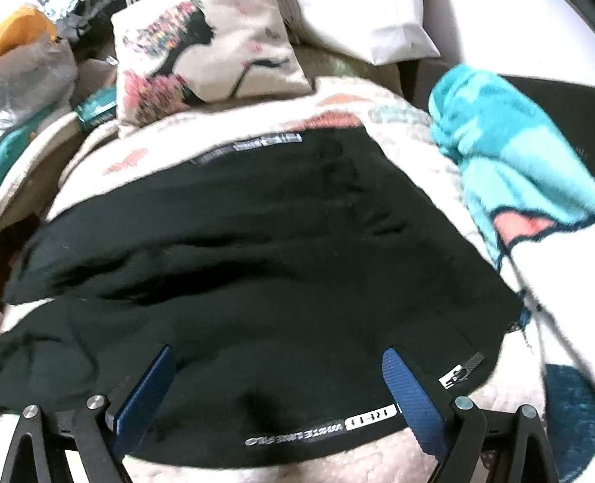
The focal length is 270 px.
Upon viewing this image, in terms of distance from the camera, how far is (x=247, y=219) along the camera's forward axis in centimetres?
21.1

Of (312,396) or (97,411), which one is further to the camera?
(312,396)

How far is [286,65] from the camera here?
0.388 m

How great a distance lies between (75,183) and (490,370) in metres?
0.617

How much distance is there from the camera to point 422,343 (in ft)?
0.479

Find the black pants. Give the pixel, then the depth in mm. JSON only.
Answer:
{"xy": [249, 267], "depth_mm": 183}

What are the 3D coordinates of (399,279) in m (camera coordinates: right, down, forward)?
(0.070, 0.025, 0.172)

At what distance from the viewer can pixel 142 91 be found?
14.54 inches

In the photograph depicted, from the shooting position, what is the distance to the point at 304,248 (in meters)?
0.190

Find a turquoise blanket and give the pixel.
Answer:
(512,155)

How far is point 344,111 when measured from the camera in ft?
1.130

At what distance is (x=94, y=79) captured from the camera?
1.849 feet

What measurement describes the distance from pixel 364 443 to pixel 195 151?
36.3 centimetres

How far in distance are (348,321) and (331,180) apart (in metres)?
0.129

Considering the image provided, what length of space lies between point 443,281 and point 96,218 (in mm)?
372

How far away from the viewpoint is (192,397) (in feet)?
0.447

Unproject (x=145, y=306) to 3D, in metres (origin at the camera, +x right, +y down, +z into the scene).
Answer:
(-0.120, 0.049, 0.180)

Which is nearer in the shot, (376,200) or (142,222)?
(376,200)

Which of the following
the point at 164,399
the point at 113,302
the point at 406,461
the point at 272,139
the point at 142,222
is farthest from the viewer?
the point at 272,139
